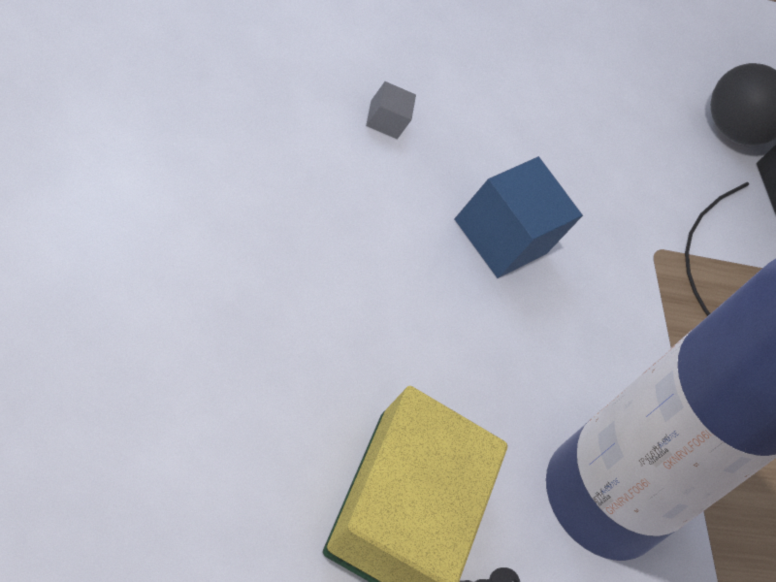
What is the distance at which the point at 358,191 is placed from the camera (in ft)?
3.924

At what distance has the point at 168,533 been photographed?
100.3 cm

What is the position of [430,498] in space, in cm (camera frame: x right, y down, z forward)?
(2.5, 12.2, 104.3)

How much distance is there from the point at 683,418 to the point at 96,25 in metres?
0.465

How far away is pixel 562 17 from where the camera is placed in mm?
1379

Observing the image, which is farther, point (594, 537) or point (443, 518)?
point (594, 537)

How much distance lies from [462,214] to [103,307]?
0.275 m

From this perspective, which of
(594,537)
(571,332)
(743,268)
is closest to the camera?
(594,537)

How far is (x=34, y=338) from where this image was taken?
40.56 inches

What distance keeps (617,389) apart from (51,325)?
39.2cm

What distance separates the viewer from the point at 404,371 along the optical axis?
1.134 metres

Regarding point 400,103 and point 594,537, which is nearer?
point 594,537

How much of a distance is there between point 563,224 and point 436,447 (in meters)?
0.207

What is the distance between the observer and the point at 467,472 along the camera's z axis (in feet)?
3.492

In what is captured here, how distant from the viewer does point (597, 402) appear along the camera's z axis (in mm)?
1192

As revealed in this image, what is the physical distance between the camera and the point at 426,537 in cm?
102.8

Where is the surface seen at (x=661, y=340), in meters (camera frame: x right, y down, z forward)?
(0.192, 0.035, 1.247)
